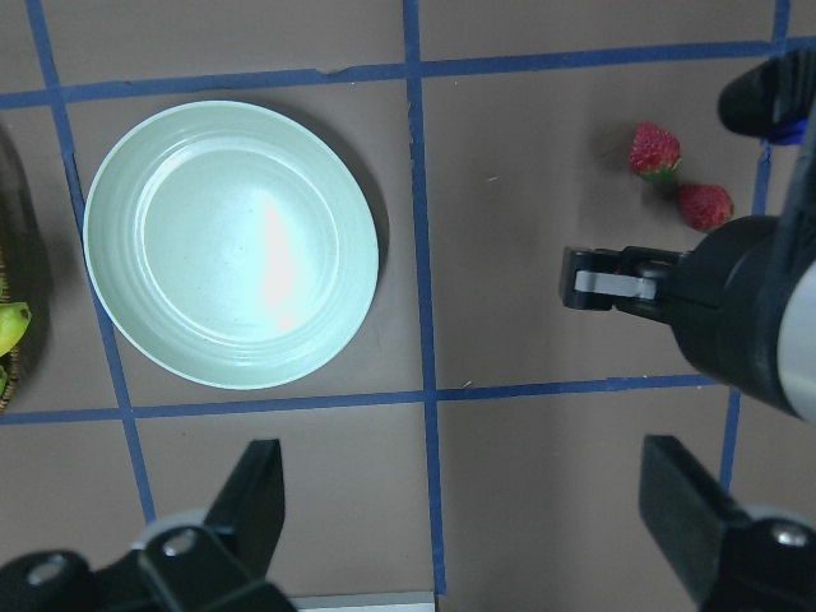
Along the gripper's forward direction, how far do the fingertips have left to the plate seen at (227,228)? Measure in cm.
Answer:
~26.9cm
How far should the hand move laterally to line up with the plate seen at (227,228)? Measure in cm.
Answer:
left by 15.1cm
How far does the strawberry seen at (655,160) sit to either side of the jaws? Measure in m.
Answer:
right by 0.135m
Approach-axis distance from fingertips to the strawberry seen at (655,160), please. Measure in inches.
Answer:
~9.8in
